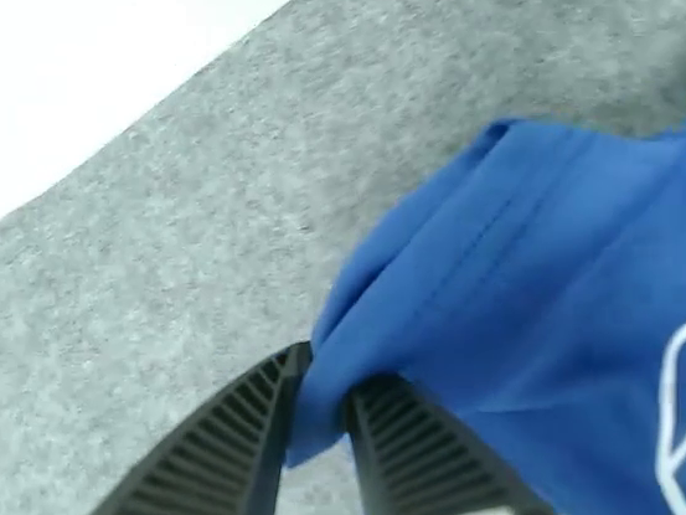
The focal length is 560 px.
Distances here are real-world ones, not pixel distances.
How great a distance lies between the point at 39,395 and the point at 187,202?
118 millimetres

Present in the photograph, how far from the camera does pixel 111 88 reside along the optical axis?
0.298 metres

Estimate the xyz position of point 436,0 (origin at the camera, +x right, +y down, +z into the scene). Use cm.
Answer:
(4.2, -11.5, 25.2)

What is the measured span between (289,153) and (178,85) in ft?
0.255

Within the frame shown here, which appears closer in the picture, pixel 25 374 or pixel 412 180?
pixel 412 180

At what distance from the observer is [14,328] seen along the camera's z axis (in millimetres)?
287

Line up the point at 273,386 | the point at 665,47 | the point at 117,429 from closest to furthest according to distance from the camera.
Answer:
the point at 273,386, the point at 665,47, the point at 117,429

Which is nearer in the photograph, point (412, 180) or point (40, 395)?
point (412, 180)

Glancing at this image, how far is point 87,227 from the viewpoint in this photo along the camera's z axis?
0.287 metres

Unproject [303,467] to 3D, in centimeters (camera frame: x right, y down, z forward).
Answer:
(-1.6, 8.5, 22.6)

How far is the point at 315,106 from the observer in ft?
0.853

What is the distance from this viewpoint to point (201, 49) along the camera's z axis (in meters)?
0.288

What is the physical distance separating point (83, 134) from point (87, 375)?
0.126 metres

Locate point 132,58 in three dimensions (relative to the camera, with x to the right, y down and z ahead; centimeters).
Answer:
(-11.0, -10.3, 29.6)

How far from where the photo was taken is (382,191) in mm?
240

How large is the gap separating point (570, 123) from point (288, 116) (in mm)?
123

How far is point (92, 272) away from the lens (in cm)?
27.9

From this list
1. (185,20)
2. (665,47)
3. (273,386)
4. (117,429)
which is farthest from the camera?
(185,20)

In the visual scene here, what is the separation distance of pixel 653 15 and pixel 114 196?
0.835 feet

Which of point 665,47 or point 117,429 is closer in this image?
point 665,47

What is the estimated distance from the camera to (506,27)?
23.9cm

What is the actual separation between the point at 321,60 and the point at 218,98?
55 mm

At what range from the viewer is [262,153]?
0.865ft
